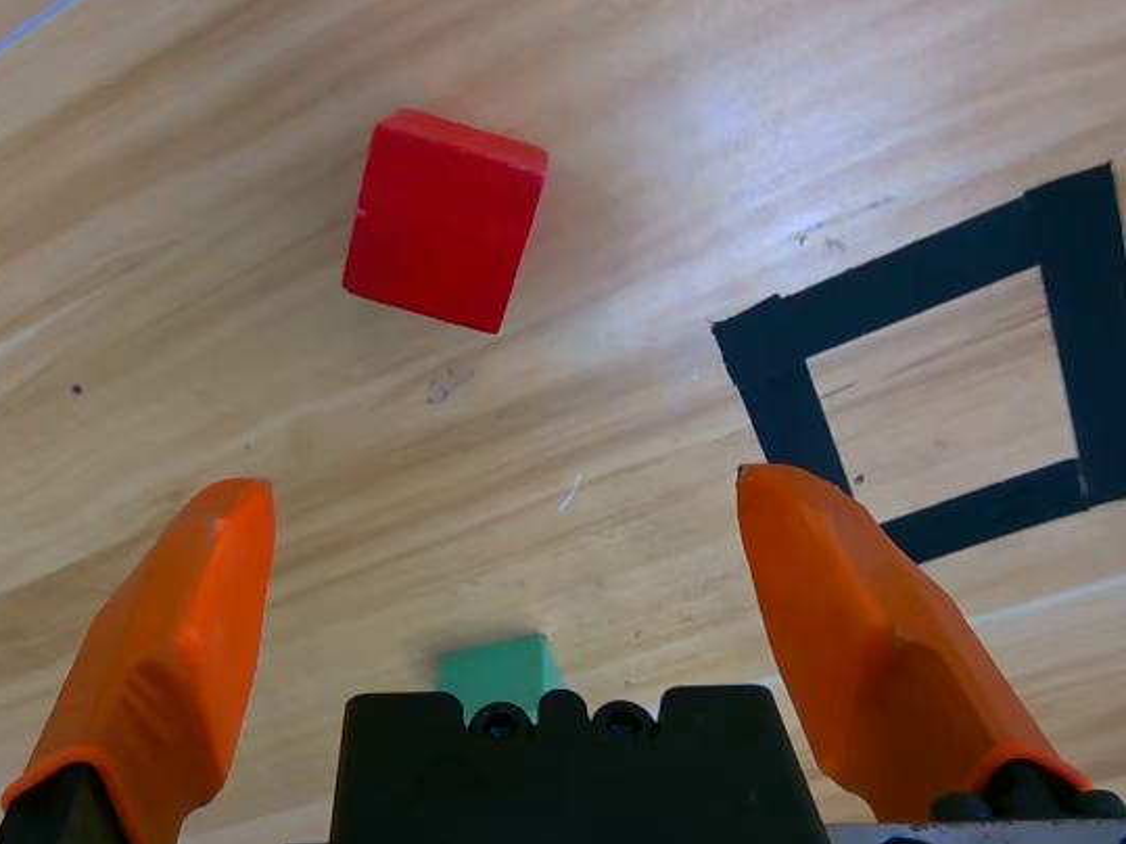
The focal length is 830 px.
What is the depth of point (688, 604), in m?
0.278
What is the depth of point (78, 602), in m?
0.309
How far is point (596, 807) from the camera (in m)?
0.070
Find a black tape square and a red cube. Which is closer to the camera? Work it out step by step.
Black tape square: pixel (1064, 230), depth ≈ 21.1 cm
Red cube: pixel (450, 193), depth ≈ 18.6 cm
Depths: 18.6 < 21.1
Answer: red cube
